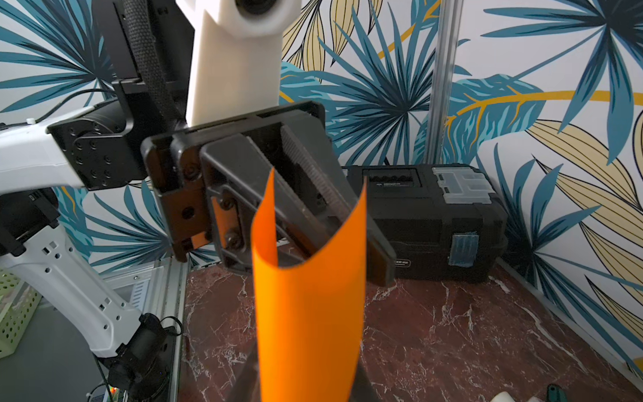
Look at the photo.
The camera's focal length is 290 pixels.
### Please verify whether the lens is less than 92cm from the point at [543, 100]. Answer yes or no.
Yes.

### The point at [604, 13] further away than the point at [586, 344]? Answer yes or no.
No.

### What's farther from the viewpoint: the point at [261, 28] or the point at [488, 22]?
The point at [488, 22].

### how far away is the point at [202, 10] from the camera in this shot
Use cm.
Maybe 10.5cm.

